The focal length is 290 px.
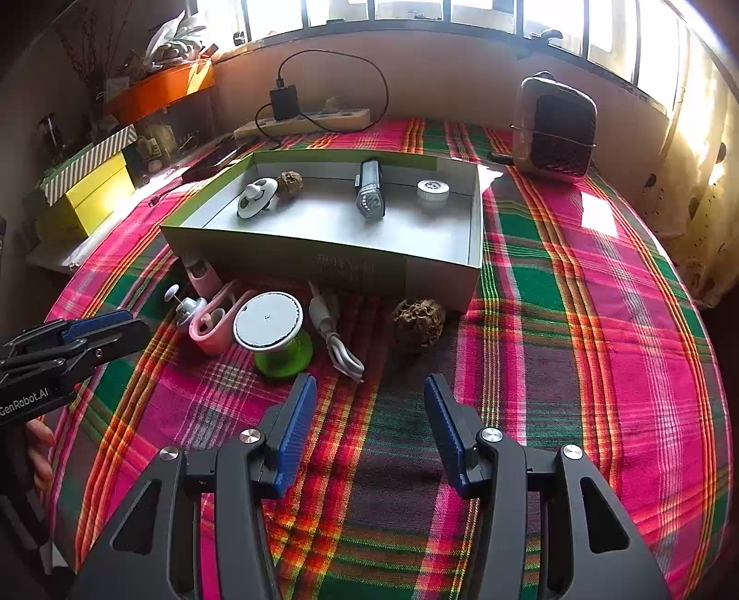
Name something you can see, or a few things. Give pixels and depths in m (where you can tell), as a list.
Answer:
- bright green stand (273, 330): 0.119 m
- white coiled cable (335, 339)
- dark cylindrical torch (370, 194): 0.202 m

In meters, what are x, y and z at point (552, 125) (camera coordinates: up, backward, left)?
(0.211, -0.222, -0.212)

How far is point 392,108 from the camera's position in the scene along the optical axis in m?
0.461

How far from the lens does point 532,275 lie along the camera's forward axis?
174 millimetres

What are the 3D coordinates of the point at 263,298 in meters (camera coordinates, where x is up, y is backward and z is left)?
(0.005, -0.131, 0.050)

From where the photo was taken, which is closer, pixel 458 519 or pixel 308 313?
pixel 458 519

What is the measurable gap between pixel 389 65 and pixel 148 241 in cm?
50.3

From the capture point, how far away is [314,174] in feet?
0.885

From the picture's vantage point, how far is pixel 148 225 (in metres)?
0.265

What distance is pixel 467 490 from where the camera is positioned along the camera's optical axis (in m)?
0.063

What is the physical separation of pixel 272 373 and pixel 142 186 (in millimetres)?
532

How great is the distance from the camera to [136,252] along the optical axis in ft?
0.756

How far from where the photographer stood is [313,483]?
10.5 cm

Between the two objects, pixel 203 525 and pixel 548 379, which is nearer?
pixel 203 525

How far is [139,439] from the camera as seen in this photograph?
11.2 cm

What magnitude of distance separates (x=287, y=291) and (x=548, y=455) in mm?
162

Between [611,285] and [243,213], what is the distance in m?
0.322

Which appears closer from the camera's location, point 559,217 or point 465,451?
point 465,451
